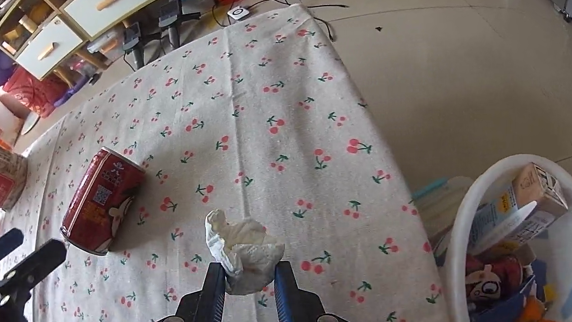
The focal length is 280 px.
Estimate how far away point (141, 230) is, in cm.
22.7
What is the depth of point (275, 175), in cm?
19.7
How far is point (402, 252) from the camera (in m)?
0.15
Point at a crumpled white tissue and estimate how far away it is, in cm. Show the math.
Location: (244, 253)
Edge pixels: (216, 259), (271, 236)
Size in pixels = sqrt((271 - 216)^2 + (259 - 236)^2) = 60 px
True size: about 2.7 cm
Distance from the camera = focal length * true size / size in pixels = 280 * 2.7 / 60 = 12.6 cm
